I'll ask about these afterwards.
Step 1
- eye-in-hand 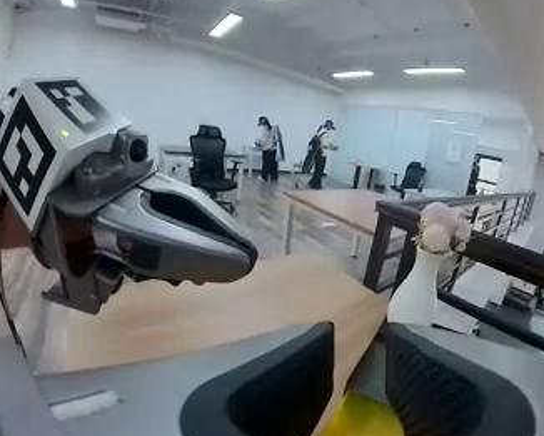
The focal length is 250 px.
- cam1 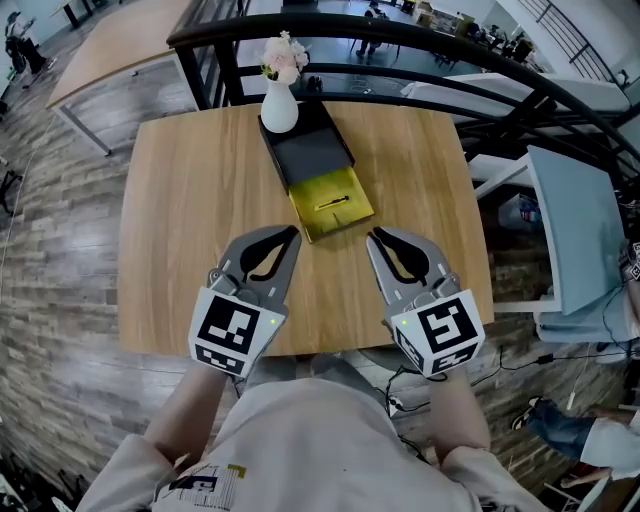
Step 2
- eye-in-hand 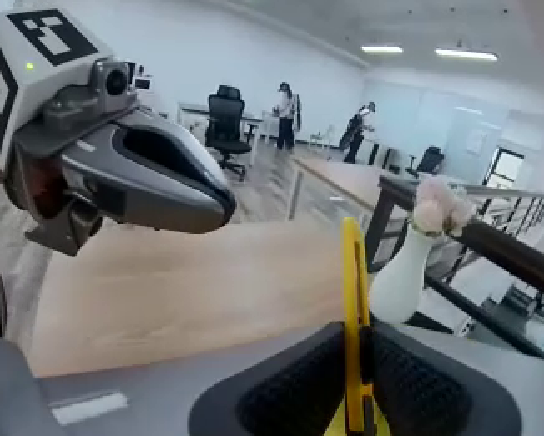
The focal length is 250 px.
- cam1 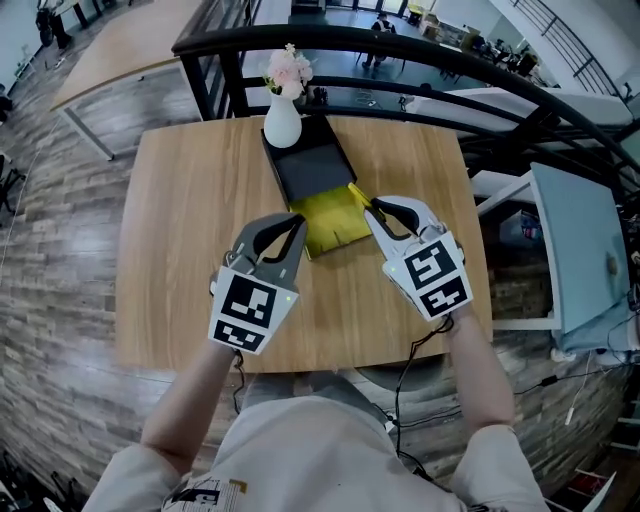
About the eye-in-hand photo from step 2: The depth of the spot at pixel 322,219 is 290 centimetres.
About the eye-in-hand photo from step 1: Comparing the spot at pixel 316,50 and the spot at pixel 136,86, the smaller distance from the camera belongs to the spot at pixel 136,86.
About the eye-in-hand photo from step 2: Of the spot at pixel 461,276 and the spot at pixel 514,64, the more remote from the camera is the spot at pixel 514,64.
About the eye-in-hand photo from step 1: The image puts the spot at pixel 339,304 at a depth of 70 centimetres.
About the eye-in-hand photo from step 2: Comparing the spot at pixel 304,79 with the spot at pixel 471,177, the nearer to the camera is the spot at pixel 471,177.
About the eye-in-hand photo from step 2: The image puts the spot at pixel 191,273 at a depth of 64 centimetres.
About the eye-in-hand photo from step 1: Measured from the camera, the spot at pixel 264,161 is 537 centimetres away.
